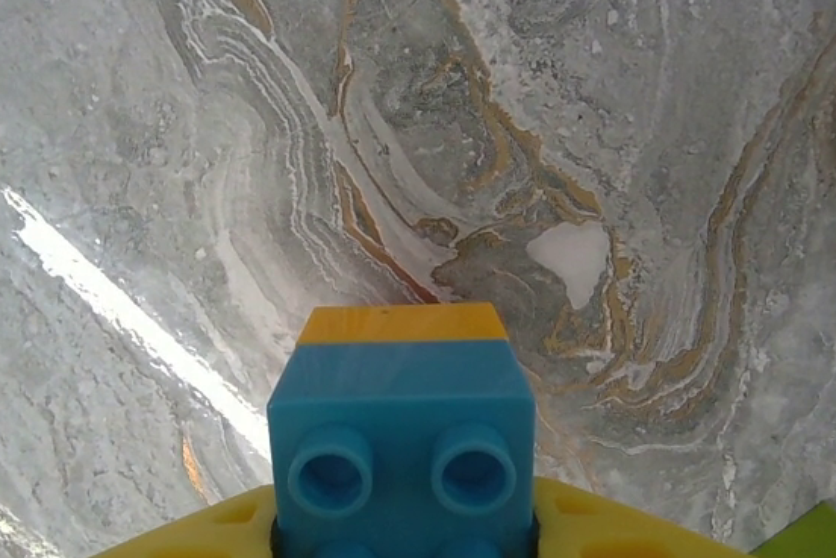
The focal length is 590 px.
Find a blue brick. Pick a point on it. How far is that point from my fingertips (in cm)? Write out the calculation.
Where the fingertips would meet: pixel (403, 513), depth ≈ 9.3 cm
Blue brick: pixel (403, 440), depth ≈ 7.2 cm
Ahead = object depth - fingertip depth = 7.2 - 9.3 = -2.1 cm
Right of the fingertips ≈ 0.0 cm
Down from the fingertips ≈ -1.7 cm
Straight-line distance = √(ahead² + right² + down²) = √((-2.1)² + 0.0² + (-1.7)²) = 2.7 cm
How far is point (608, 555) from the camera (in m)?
0.071
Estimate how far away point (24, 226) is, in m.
0.139
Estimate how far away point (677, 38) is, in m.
0.130
